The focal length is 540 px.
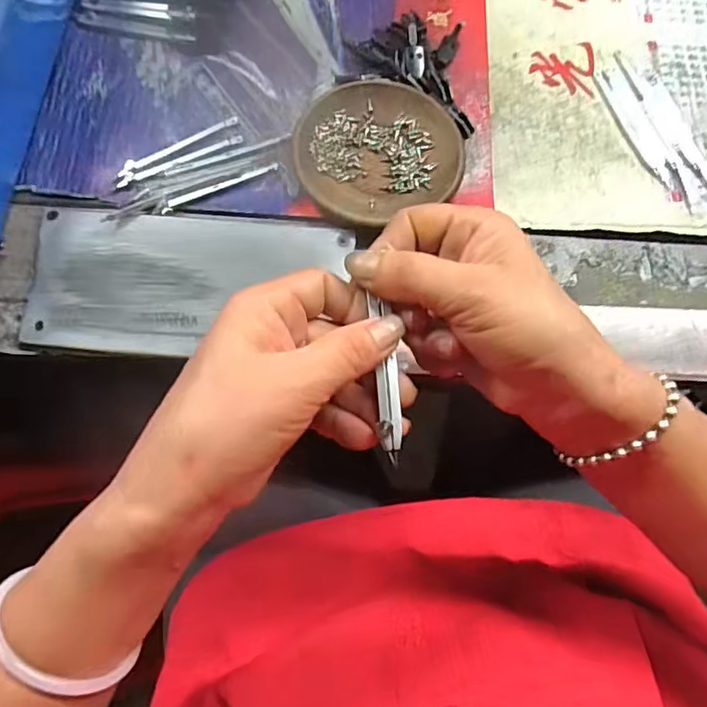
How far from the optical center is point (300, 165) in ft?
1.176

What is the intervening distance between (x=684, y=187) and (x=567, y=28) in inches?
6.19

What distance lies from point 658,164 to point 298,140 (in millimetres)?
256

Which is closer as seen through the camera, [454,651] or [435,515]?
[454,651]

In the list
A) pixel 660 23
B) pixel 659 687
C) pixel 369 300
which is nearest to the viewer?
pixel 369 300

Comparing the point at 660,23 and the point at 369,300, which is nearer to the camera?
the point at 369,300

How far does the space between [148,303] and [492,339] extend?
0.717ft

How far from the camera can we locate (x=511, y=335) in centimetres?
22.1

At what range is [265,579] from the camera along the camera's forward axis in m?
0.377

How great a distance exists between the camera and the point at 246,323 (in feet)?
0.712

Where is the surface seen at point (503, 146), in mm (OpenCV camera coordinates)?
(108, -149, 389)

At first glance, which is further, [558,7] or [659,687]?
[558,7]

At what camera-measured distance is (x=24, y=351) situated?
335mm

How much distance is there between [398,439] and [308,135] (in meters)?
0.234

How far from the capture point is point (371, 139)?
0.378 metres

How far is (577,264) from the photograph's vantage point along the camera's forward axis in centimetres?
36.4

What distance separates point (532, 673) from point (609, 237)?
278 millimetres

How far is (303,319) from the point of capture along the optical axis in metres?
0.238

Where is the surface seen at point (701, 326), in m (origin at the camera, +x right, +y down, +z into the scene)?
(0.226, -0.018, 0.351)

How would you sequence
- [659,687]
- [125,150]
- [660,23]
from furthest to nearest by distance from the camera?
[660,23], [125,150], [659,687]

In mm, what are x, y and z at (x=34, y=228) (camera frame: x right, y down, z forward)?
(-209, -81, 352)

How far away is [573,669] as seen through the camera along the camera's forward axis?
30.7 cm

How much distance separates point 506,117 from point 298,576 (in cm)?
36.2
